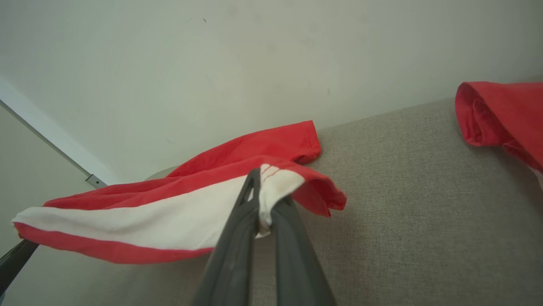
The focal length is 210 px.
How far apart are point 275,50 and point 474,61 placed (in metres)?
0.34

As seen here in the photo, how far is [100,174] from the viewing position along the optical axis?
1.00 m

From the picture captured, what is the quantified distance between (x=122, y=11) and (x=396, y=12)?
55.4cm

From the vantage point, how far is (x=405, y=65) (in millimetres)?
361

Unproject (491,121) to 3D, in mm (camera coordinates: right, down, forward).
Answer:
(181, -40, 163)

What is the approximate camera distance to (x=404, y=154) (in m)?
0.22

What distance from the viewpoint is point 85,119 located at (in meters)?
0.75

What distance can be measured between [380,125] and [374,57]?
171 mm

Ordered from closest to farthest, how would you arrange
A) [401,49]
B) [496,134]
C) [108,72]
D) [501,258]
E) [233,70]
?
[501,258], [496,134], [401,49], [233,70], [108,72]

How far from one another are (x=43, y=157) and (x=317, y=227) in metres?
1.31

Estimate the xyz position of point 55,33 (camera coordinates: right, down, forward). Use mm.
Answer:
(-605, -379, 540)

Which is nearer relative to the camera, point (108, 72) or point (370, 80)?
point (370, 80)

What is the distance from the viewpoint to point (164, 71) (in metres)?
0.52

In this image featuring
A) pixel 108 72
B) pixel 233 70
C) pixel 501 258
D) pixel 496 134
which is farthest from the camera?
pixel 108 72

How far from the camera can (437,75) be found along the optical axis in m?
0.36

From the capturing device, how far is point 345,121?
465 mm

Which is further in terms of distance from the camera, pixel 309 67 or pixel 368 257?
pixel 309 67

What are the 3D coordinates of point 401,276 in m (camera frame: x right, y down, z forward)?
(0.092, 0.076, 0.146)

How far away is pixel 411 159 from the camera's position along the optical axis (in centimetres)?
20.9

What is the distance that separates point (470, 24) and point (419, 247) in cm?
36.6

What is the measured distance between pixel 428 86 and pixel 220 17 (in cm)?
41.0

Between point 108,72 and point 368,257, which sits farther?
point 108,72

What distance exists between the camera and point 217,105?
1.762 ft
